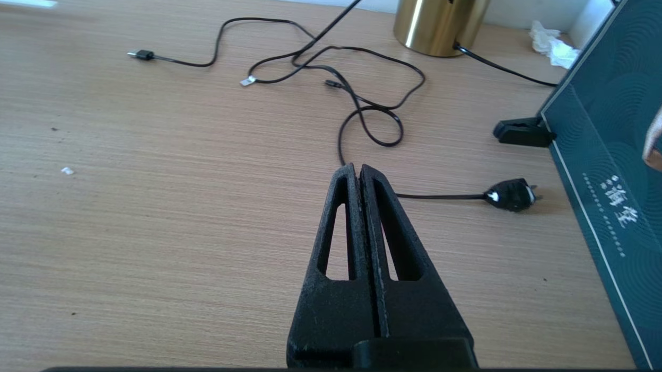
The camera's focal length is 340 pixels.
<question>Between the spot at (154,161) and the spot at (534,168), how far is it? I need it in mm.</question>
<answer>395 millimetres</answer>
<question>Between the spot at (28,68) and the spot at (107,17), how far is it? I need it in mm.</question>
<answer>130 millimetres</answer>
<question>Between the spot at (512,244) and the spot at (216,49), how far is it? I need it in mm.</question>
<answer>411 millimetres</answer>
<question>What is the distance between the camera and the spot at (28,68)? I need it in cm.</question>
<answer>39.6 centimetres</answer>
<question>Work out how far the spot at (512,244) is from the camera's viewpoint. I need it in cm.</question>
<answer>30.8 centimetres</answer>
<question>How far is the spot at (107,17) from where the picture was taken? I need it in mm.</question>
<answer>470 millimetres</answer>
